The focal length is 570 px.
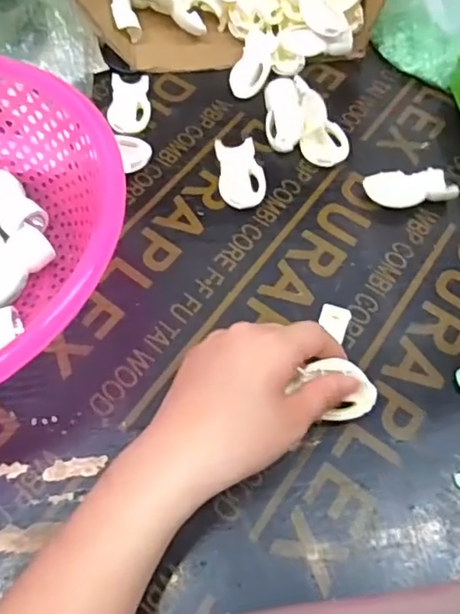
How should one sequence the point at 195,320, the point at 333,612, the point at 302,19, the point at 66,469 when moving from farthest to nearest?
the point at 302,19 > the point at 195,320 > the point at 66,469 > the point at 333,612

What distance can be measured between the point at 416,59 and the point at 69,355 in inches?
15.34

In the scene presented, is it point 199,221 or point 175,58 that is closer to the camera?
point 199,221

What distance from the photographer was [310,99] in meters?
0.44

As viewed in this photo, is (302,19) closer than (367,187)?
No

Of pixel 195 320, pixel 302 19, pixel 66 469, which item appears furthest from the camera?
pixel 302 19

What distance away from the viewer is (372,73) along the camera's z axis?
1.653 feet

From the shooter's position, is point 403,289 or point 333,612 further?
point 403,289

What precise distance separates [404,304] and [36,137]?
289 millimetres

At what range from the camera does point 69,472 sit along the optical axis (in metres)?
0.35

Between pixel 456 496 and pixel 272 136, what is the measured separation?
0.945 feet

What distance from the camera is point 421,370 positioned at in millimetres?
380

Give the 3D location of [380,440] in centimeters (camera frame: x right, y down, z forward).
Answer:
(9.1, 8.0, 36.0)

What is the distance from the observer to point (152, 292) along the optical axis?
16.00 inches

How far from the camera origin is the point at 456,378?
0.37 m

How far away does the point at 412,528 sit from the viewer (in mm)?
340

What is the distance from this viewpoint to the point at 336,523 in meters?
0.34

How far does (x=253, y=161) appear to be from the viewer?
1.439ft

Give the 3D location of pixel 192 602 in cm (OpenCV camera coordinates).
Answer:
(-2.0, 15.4, 32.1)

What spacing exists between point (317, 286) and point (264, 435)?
14.2 cm

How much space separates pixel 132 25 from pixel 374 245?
0.944ft

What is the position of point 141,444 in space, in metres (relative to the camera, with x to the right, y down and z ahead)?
(-0.044, 0.068, 0.297)

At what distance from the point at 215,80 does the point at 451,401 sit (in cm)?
32.7
